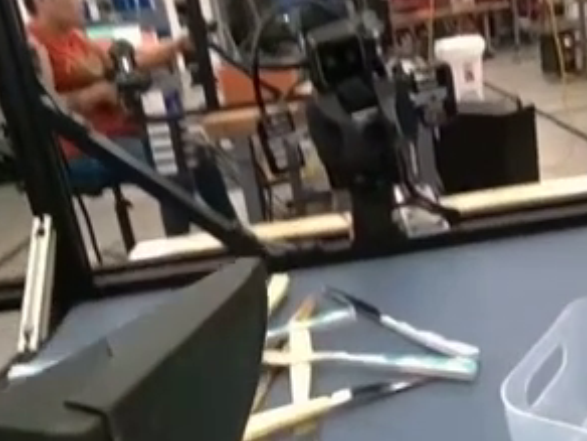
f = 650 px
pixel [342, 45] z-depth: 58.6 centimetres
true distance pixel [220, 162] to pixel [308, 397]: 174.0 centimetres
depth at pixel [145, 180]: 77.0 centimetres
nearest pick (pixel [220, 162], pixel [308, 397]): Pixel [308, 397]
